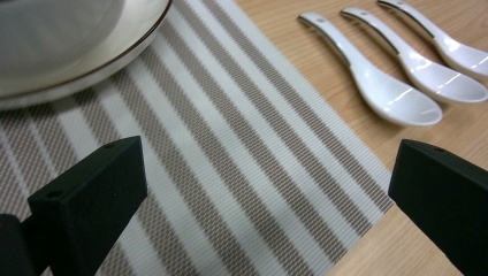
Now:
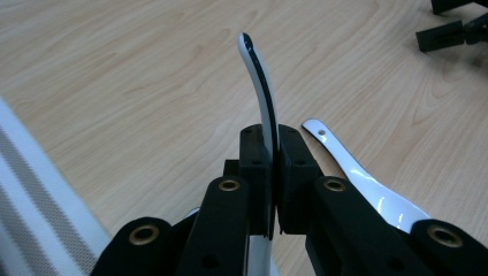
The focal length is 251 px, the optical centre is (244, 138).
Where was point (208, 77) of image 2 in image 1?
out of view
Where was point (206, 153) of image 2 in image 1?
out of view
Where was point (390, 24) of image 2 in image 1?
out of view
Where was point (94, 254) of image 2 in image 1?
[226, 14]
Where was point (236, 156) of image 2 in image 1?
out of view
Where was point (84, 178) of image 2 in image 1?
out of view
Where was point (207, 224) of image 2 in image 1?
on the gripper
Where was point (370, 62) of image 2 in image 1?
out of view
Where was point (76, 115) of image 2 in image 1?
out of view
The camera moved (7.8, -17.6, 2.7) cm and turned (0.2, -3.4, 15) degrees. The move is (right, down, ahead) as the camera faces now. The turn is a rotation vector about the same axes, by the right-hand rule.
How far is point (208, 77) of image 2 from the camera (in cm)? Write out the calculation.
Match in image 1: out of view, so can't triangulate
Depth ≈ 25.9 cm
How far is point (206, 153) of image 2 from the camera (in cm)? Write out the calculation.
Match in image 1: out of view, so can't triangulate
Depth ≈ 21.6 cm
